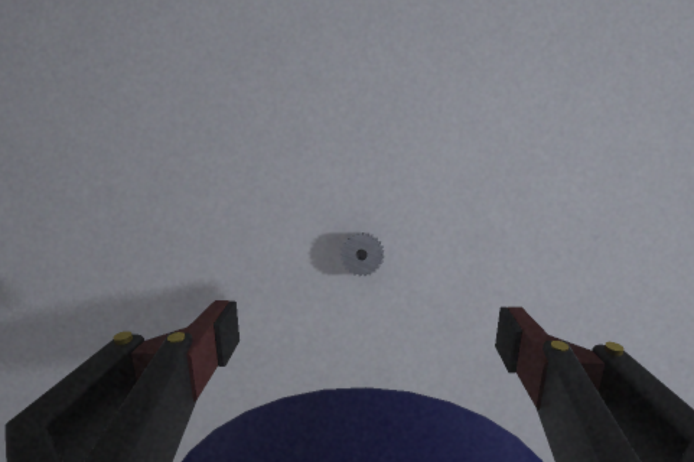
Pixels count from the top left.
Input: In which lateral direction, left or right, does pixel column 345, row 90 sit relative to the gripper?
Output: Left
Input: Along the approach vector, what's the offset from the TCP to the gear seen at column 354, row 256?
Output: 7.8 cm
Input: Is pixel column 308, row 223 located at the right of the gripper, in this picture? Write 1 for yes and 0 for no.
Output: 0
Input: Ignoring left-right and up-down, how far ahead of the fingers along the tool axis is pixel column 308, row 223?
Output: 9.7 cm
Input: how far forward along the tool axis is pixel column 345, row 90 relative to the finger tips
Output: 11.7 cm
